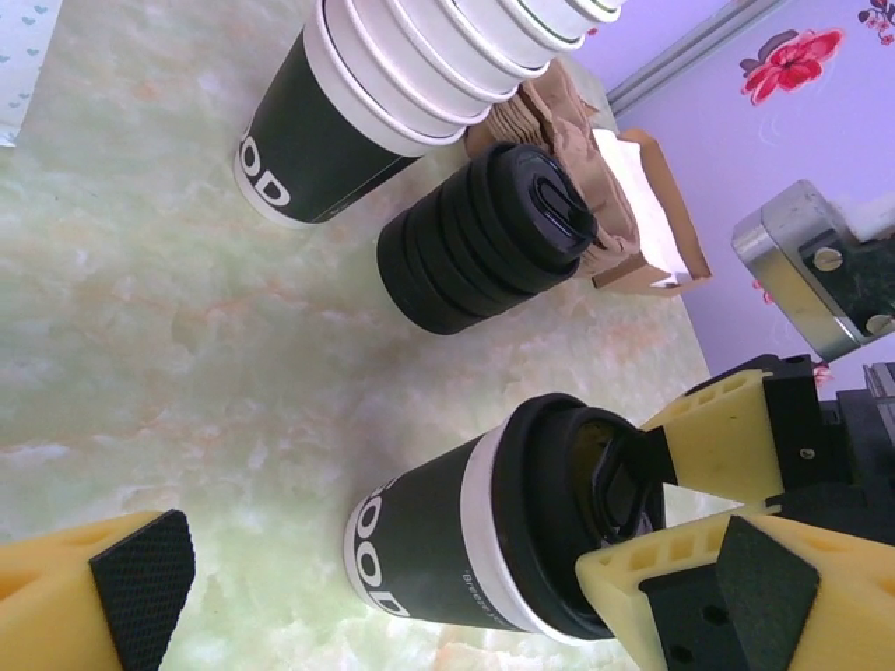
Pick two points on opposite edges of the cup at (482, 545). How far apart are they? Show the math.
Real span ≈ 7.8 cm
Edges: (471, 625), (500, 426)
Span in the image = √((500 - 471)² + (625 - 426)²) = 201 px
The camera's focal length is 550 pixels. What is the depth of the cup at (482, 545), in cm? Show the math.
Depth = focal length × real span / span in the image = 550 × 7.8 / 201 = 21.3 cm
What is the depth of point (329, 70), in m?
0.227
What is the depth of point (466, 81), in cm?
21.5
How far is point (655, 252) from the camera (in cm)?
63.3
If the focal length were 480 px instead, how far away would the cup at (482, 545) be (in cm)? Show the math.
Depth = focal length × real span / span in the image = 480 × 7.8 / 201 = 18.6 cm
